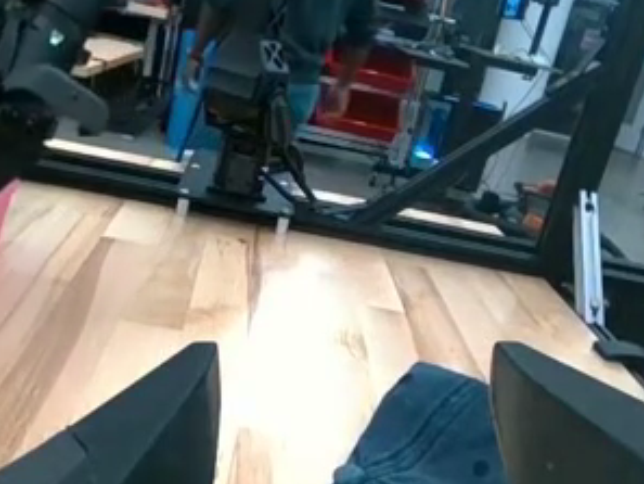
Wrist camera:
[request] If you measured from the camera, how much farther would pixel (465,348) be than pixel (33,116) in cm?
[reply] 15.2 centimetres.
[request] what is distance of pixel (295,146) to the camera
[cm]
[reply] It's roughly 79.2 centimetres from the lens.
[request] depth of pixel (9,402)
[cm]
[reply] Roughly 38.8 centimetres from the viewpoint.
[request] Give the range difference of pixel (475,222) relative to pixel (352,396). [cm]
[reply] 43.2 centimetres more distance.
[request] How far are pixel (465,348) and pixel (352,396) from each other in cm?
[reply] Looks like 15.3 centimetres.
